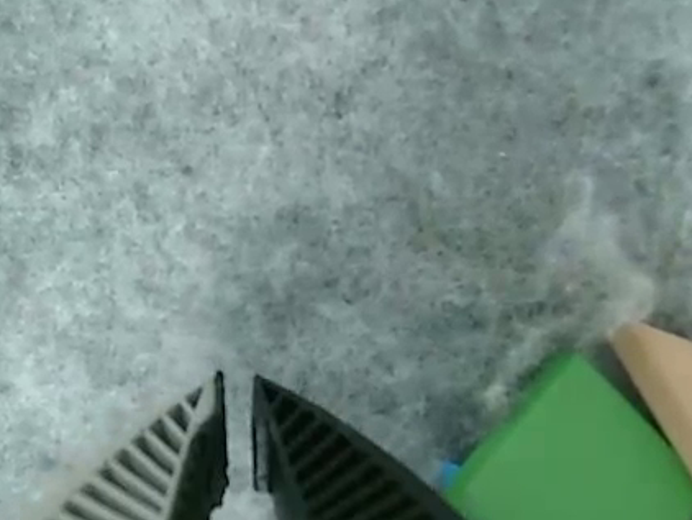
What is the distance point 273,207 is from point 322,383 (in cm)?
3.2

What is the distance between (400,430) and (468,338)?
0.065 feet

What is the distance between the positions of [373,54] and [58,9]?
5.4 centimetres

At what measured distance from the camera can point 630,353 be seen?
5.02 inches

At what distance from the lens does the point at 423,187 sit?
0.429 ft

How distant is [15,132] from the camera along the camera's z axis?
4.92 inches

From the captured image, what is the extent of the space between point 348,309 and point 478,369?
25mm

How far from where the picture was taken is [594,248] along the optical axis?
0.437 feet

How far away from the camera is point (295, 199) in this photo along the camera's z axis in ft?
0.424

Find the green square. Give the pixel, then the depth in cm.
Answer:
(571, 483), 12.0 cm

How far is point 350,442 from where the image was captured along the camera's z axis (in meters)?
0.105

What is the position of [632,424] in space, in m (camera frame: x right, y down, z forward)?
(0.046, 0.027, 0.124)

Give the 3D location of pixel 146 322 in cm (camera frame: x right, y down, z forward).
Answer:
(-3.4, 1.1, 12.7)

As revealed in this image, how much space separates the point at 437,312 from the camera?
131mm

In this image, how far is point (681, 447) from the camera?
12.4cm
